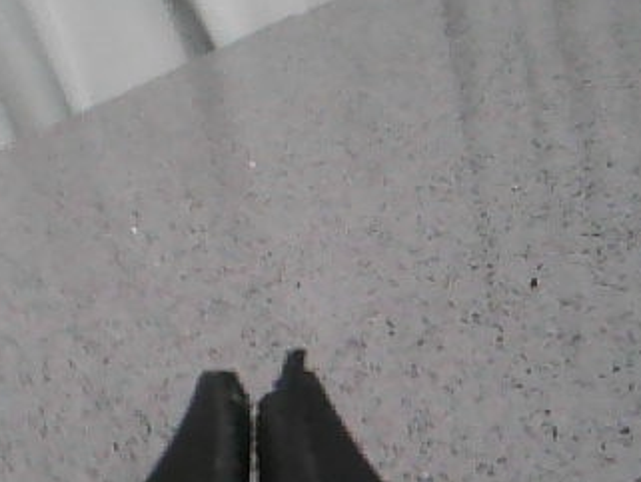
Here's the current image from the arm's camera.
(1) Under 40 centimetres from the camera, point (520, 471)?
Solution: Yes
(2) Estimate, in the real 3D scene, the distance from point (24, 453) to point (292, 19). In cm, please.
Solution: 44.6 centimetres
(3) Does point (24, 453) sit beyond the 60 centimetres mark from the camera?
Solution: No
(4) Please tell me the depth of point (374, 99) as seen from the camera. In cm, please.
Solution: 54.2 centimetres
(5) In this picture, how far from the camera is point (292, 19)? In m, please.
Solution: 0.711 metres
